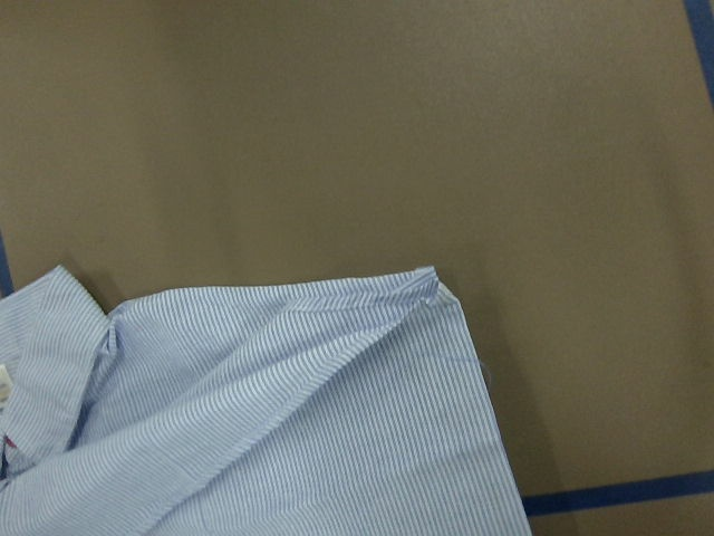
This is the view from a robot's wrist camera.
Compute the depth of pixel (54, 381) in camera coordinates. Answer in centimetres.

About 30.3 cm

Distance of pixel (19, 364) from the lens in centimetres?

About 30.9 cm

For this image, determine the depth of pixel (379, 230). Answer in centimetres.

About 25.9 cm

